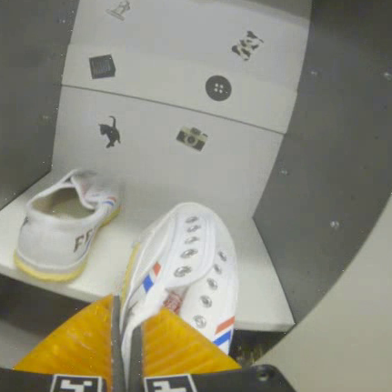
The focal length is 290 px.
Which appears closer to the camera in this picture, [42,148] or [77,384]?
[77,384]

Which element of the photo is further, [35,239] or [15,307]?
[15,307]

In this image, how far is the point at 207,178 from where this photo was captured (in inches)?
18.16

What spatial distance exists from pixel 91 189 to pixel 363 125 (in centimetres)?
29.9

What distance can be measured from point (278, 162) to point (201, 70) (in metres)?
0.195

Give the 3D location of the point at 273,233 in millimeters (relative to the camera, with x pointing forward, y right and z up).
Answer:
(404, 112, -62)

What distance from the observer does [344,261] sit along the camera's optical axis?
232 mm

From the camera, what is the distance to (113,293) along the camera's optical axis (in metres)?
0.240

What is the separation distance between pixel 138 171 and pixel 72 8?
0.313m

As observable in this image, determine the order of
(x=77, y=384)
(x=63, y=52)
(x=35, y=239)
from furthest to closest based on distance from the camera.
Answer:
(x=63, y=52), (x=35, y=239), (x=77, y=384)

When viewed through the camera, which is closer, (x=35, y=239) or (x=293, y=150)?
(x=35, y=239)

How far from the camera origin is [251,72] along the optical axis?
0.397m

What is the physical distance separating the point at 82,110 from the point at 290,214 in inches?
13.59

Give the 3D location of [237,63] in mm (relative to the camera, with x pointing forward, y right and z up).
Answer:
(390, 73, 219)

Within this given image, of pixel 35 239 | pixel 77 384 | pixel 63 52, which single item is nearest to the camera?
pixel 77 384

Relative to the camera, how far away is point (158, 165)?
1.468 feet

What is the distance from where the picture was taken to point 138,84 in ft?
1.291

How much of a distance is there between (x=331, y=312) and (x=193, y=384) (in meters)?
0.196

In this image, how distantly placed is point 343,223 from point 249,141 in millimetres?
231

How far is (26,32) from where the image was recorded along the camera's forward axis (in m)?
0.232

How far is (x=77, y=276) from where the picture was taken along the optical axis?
0.243 metres

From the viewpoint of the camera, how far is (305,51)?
1.261ft

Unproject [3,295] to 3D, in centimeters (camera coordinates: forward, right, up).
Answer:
(35.9, -28.3, -18.6)
